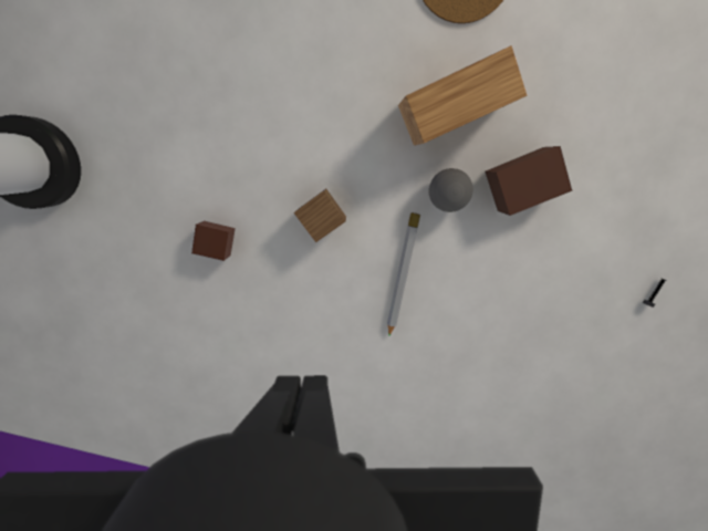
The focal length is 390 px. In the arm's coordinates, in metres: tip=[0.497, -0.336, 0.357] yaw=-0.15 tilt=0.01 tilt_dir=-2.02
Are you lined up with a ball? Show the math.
Ball: at (450, 189)
Where the gripper would land: (338, 229)
Error right in the picture ≈ 0.108 m
Error up in the picture ≈ 0.045 m
Picture right, in the arm's axes = (cos(yaw), sin(yaw)) = (cos(-0.15), sin(-0.15)) = (0.989, -0.149)
Picture up, in the arm's axes = (-sin(yaw), cos(yaw)) = (0.149, 0.989)
Move = error right × picture right + error up × picture up = 0.108 × (0.989, -0.149) + 0.045 × (0.149, 0.989) = (0.114, 0.028) m
New position = tip + move = (0.497, -0.336) + (0.114, 0.028) = (0.611, -0.308) m
Length of the move = √(0.114² + 0.028²) = 0.117 m
Lined up (within 0.02 m)? 0.117 ≥ 0.02, so no
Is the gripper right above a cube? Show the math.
Cube: at (321, 215)
Where the gripper would land: (338, 229)
Error right in the picture ≈ -0.014 m
Error up in the picture ≈ 0.021 m
Picture right, in the arm's axes = (cos(yaw), sin(yaw)) = (cos(-0.15), sin(-0.15)) = (0.989, -0.149)
Picture up, in the arm's axes = (-sin(yaw), cos(yaw)) = (0.149, 0.989)
Move = error right × picture right + error up × picture up = -0.014 × (0.989, -0.149) + 0.021 × (0.149, 0.989) = (-0.011, 0.023) m
New position = tip + move = (0.497, -0.336) + (-0.011, 0.023) = (0.486, -0.313) m
Length of the move = √((-0.011)² + 0.023²) = 0.025 m
Lined up (within 0.02 m)? 0.025 ≥ 0.02, so no
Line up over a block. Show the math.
Block: at (212, 240)
Where the gripper would land: (338, 229)
Error right in the picture ≈ -0.127 m
Error up in the picture ≈ -0.006 m
Picture right, in the arm's axes = (cos(yaw), sin(yaw)) = (cos(-0.15), sin(-0.15)) = (0.989, -0.149)
Picture up, in the arm's axes = (-sin(yaw), cos(yaw)) = (0.149, 0.989)
Move = error right × picture right + error up × picture up = -0.127 × (0.989, -0.149) + (-0.006) × (0.149, 0.989) = (-0.126, 0.013) m
New position = tip + move = (0.497, -0.336) + (-0.126, 0.013) = (0.371, -0.323) m
Length of the move = √((-0.126)² + 0.013²) = 0.127 m
Lined up to begin with (within 0.02 m)? 0.127 ≥ 0.02, so no
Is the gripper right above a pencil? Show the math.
Pencil: at (403, 271)
Where the gripper would land: (338, 229)
Error right in the picture ≈ 0.069 m
Error up in the picture ≈ -0.044 m
Picture right, in the arm's axes = (cos(yaw), sin(yaw)) = (cos(-0.15), sin(-0.15)) = (0.989, -0.149)
Picture up, in the arm's axes = (-sin(yaw), cos(yaw)) = (0.149, 0.989)
Move = error right × picture right + error up × picture up = 0.069 × (0.989, -0.149) + (-0.044) × (0.149, 0.989) = (0.062, -0.054) m
New position = tip + move = (0.497, -0.336) + (0.062, -0.054) = (0.559, -0.390) m
Length of the move = √(0.062² + (-0.054)²) = 0.082 m
Lined up (within 0.02 m)? 0.082 ≥ 0.02, so no
